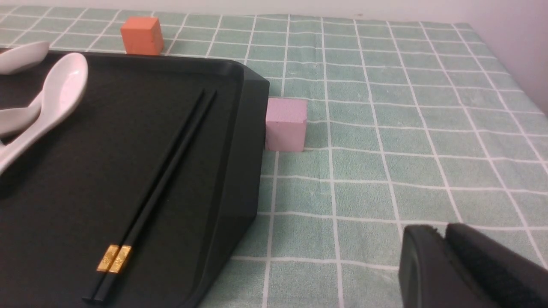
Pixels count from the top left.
Question: From this photo, how wide is the pale pink cube at (285, 125)? Tell me briefly.
Answer: I'd put it at 0.035 metres.

